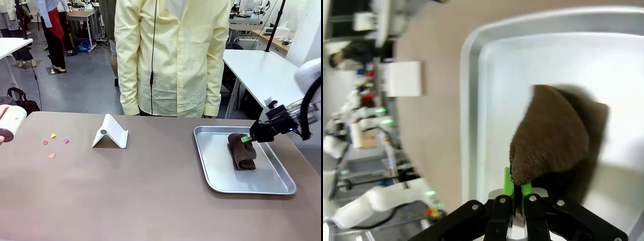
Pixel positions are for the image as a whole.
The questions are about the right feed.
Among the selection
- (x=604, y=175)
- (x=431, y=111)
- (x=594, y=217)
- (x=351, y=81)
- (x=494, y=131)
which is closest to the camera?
(x=594, y=217)

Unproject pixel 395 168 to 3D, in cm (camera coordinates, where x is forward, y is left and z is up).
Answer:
(222.5, 113.2, -55.8)

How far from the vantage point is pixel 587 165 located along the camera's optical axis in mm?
168

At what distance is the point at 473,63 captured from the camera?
280mm

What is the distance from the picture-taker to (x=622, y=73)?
125 millimetres

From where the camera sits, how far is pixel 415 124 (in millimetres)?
649

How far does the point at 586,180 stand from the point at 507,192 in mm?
116

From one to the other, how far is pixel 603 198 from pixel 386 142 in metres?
2.60

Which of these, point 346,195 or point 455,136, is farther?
point 346,195

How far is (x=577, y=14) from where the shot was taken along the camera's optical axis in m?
0.13

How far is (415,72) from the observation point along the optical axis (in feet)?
1.67

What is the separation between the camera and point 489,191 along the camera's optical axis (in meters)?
0.32

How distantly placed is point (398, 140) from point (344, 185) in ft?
3.18

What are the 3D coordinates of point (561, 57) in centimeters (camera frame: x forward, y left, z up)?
(17.5, -8.7, 7.4)

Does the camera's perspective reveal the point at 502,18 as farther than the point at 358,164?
No

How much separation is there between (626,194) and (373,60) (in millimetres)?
2430

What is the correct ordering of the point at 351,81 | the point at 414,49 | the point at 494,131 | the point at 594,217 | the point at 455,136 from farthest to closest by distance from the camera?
the point at 351,81
the point at 414,49
the point at 455,136
the point at 494,131
the point at 594,217

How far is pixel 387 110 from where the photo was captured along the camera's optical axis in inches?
85.92

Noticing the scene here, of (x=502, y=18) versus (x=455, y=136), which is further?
(x=455, y=136)

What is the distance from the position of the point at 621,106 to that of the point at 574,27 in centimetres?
9.0

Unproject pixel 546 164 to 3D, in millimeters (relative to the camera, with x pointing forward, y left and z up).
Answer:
(116, -44, -26)

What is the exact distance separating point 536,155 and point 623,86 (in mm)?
108

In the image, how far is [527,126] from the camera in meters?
0.13
